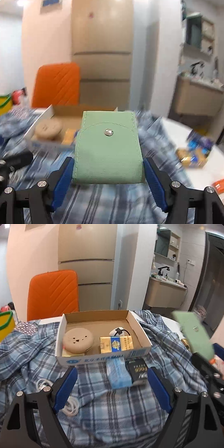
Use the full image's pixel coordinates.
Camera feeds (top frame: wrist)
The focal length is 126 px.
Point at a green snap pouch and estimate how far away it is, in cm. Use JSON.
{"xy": [108, 151], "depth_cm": 12.5}
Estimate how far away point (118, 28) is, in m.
0.787
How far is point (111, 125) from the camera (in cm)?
14.5
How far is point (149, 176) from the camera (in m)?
0.096
